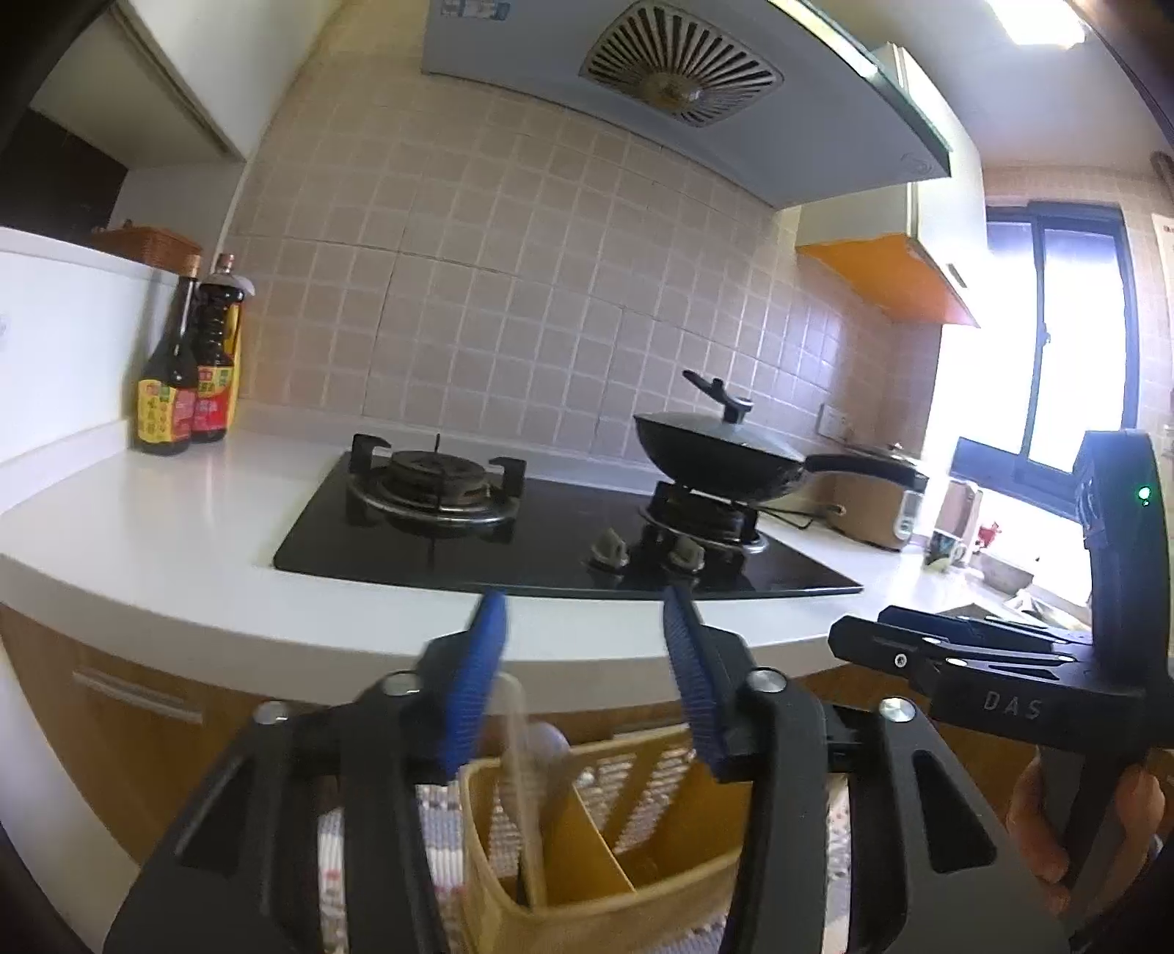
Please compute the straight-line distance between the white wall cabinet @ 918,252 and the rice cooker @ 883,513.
631 mm
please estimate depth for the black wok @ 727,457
580 mm
